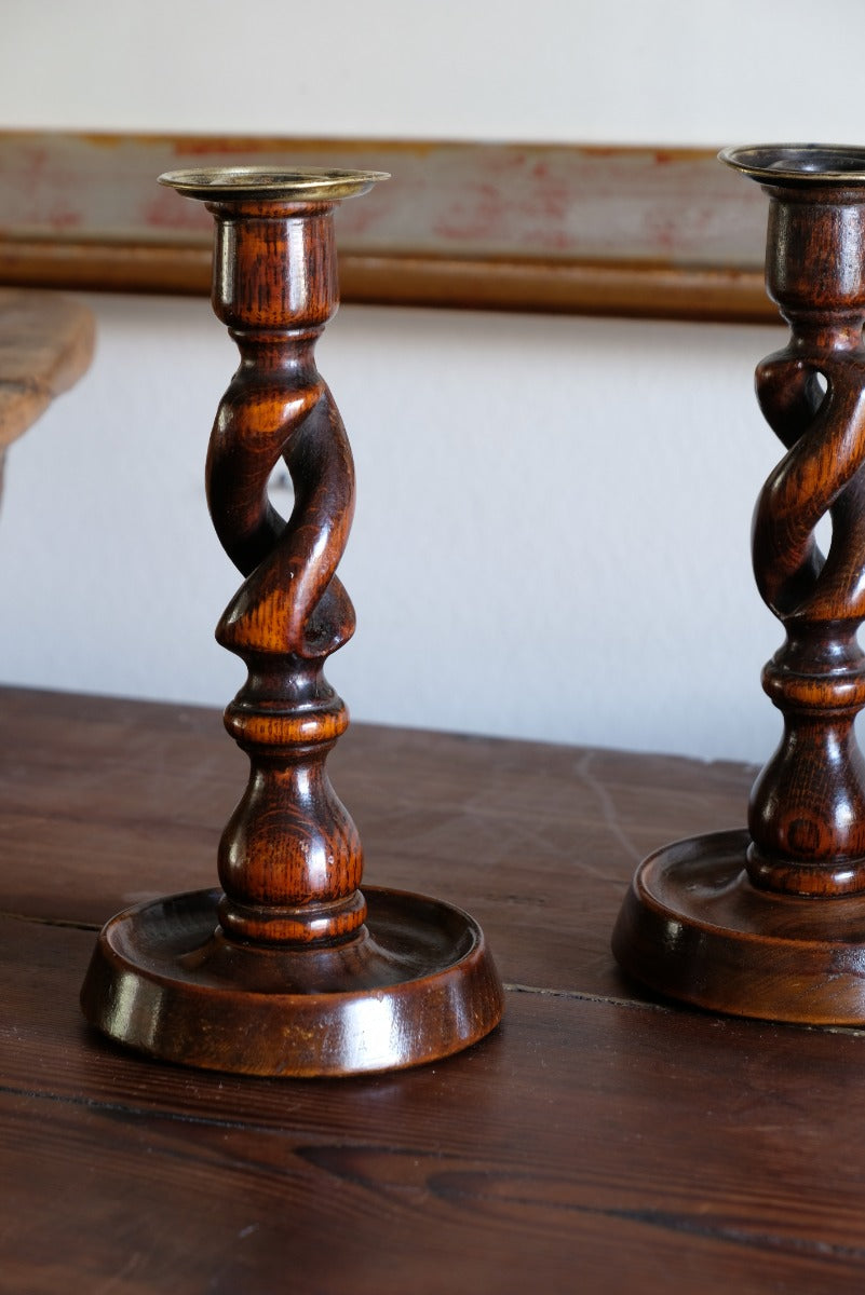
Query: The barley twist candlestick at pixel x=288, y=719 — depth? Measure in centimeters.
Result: It's 71.1 cm away.
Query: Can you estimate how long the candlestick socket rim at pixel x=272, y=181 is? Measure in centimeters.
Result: I make the candlestick socket rim at pixel x=272, y=181 about 6.2 cm.
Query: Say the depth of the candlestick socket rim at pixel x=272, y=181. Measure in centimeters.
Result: It's 68.6 cm away.
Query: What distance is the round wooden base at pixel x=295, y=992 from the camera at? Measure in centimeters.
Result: It's roughly 70.4 cm from the lens.
